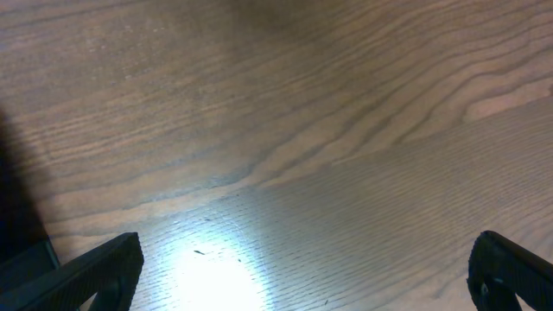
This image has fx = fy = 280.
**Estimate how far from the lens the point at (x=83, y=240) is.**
approximately 26.0 cm

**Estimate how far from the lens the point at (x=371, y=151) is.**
approximately 28.0 cm

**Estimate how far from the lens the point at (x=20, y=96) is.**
approximately 24.1 cm

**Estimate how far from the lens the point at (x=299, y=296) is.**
approximately 28.8 cm

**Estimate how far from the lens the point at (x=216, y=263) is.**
approximately 27.5 cm

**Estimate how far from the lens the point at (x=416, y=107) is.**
approximately 28.0 cm

